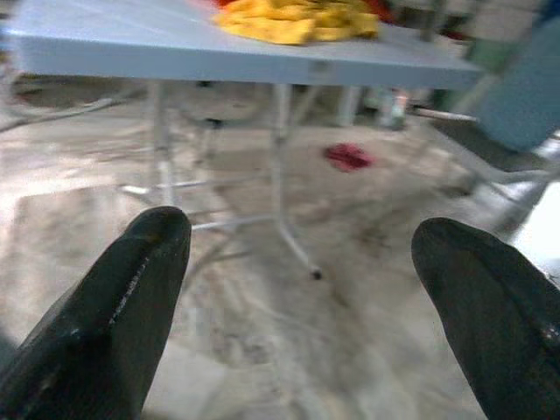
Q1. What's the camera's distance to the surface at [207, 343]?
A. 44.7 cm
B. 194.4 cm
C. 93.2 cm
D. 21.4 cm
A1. C. 93.2 cm

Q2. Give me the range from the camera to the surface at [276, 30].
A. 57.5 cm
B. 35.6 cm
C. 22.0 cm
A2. A. 57.5 cm

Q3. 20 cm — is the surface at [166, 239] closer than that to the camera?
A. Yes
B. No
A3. A. Yes

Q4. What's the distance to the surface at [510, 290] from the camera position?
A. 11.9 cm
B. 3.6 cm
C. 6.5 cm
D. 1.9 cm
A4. C. 6.5 cm

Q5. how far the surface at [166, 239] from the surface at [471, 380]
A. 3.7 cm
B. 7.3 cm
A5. B. 7.3 cm

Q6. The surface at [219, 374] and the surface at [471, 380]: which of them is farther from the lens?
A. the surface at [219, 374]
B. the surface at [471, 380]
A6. A. the surface at [219, 374]

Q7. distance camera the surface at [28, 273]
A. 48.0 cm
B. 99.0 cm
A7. B. 99.0 cm

